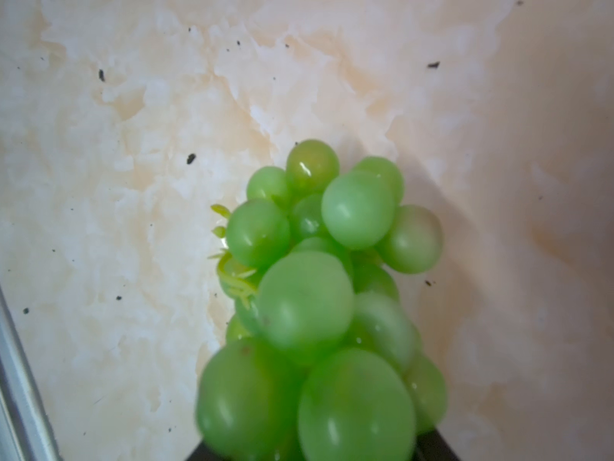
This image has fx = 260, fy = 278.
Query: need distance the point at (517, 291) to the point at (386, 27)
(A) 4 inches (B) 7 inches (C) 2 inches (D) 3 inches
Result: A
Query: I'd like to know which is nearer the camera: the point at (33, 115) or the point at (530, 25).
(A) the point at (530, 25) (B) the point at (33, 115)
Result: A
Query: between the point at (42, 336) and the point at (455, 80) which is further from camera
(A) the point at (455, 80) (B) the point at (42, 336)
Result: B
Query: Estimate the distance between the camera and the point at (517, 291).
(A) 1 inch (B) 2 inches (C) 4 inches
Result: C
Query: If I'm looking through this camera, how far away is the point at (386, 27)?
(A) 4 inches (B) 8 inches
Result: A
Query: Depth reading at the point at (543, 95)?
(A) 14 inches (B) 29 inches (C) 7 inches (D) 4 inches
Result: D
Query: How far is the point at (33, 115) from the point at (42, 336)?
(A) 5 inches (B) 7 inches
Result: A
